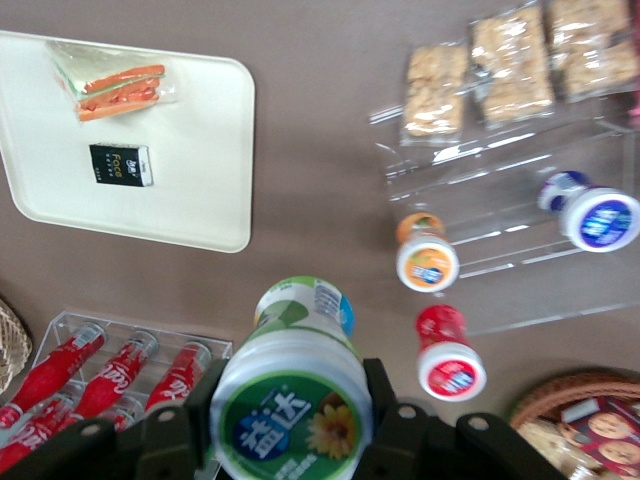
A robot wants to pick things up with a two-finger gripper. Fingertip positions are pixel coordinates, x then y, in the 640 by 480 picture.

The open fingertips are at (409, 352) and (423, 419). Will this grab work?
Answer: No

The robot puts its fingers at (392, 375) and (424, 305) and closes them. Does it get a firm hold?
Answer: No

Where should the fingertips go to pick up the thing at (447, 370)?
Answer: [[406, 361], [488, 350]]

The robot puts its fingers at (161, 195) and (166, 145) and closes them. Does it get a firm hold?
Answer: No

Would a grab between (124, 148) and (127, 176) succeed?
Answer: No

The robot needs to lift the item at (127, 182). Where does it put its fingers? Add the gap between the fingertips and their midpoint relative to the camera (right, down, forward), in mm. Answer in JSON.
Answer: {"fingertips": [[121, 135], [130, 188]], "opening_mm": 75, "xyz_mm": [-281, -111, 542]}

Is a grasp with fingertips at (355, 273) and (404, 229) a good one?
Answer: No

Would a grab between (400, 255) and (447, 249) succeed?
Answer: No

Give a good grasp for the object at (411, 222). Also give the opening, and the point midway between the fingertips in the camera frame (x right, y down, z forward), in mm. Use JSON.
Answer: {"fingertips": [[387, 261], [462, 246]], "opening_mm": 76, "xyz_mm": [101, 13, 393]}

